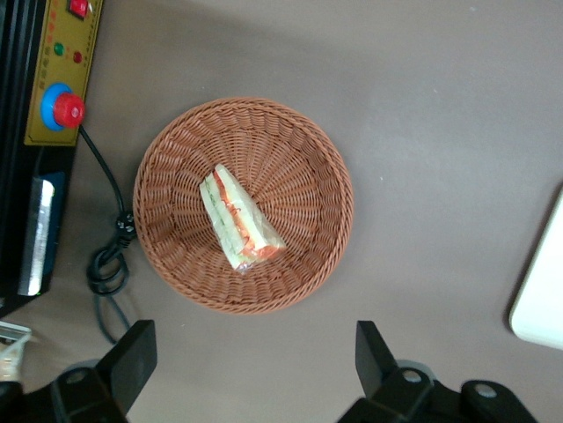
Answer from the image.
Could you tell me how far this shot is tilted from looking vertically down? about 10°
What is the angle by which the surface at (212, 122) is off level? about 61°
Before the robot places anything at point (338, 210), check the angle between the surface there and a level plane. about 63°
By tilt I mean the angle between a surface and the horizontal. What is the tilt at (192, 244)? about 2°
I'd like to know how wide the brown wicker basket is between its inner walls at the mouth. about 0.273 m
